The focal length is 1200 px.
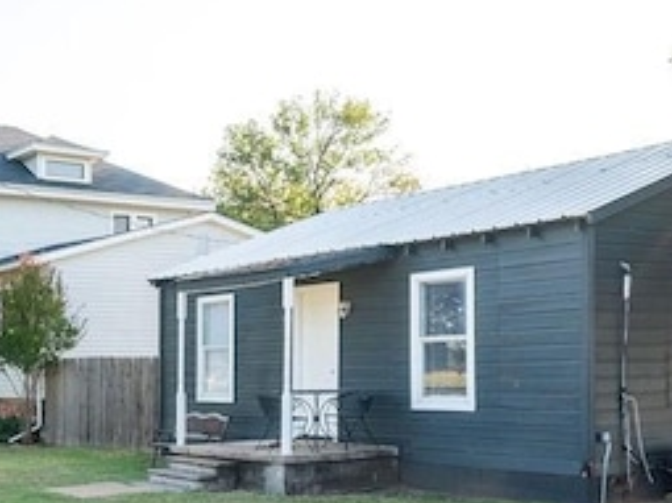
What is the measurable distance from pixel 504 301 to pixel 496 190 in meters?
2.97

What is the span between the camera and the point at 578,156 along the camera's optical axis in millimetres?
16468

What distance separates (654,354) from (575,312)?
3.90ft

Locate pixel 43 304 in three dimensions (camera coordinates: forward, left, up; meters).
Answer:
(20.77, 5.15, -0.93)

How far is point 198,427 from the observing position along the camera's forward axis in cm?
1706

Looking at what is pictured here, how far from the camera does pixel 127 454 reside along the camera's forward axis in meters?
18.8

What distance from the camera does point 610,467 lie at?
12010 millimetres

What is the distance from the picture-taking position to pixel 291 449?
1377 cm

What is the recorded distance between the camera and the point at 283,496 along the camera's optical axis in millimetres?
12965

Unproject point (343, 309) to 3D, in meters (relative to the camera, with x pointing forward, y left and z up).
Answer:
(14.95, -0.08, -0.71)

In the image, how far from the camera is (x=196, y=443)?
16140 millimetres

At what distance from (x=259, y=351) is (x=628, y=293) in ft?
19.3

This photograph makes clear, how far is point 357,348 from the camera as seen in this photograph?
1478 cm

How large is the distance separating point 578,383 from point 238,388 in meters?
6.35

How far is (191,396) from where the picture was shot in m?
18.1

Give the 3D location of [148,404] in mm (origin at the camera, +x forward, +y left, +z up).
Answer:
(20154, 3172, -2585)

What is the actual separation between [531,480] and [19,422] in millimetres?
12792

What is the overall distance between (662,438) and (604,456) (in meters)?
1.02
